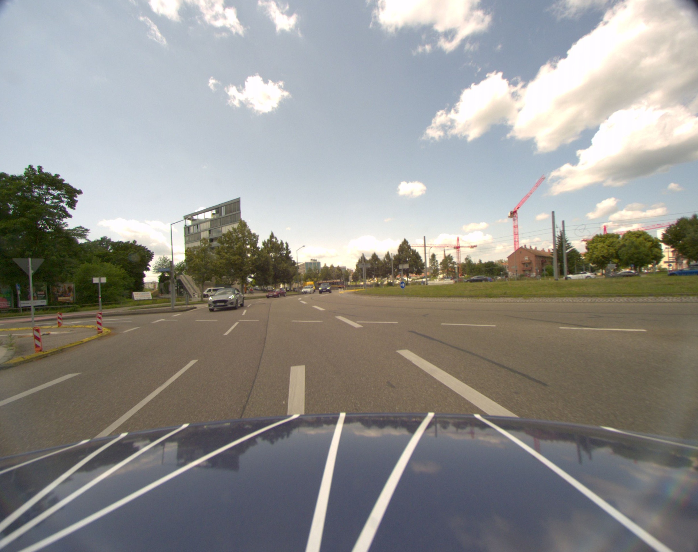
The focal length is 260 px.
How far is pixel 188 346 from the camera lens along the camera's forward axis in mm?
7483

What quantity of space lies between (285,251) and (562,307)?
48.0m

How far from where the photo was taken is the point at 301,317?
1249cm

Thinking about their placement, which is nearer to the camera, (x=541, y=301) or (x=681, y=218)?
(x=541, y=301)

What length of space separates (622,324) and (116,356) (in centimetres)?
1395

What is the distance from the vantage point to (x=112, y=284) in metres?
41.2

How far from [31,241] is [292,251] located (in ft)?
115

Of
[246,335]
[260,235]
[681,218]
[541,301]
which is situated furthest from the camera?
[681,218]

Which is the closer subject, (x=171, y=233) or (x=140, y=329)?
(x=140, y=329)

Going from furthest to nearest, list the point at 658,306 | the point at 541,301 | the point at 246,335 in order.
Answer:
the point at 541,301 > the point at 658,306 > the point at 246,335

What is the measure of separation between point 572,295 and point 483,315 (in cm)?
676

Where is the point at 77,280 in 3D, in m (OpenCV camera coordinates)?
(-38.24, 0.68, 35.85)

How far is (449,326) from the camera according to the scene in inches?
333

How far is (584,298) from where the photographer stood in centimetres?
1260

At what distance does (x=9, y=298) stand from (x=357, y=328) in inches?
1510

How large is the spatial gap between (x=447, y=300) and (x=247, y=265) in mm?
33855

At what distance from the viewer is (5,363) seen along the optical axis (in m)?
6.68

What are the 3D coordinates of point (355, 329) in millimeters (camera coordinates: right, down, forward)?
(196, 1770, 8687)

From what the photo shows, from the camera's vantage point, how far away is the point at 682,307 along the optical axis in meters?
9.45

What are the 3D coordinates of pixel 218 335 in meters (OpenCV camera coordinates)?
(-4.70, 2.10, 9.16)

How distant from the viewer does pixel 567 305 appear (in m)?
11.4

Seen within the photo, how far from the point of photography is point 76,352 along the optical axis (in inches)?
298

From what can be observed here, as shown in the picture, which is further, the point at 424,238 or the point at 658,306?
the point at 424,238
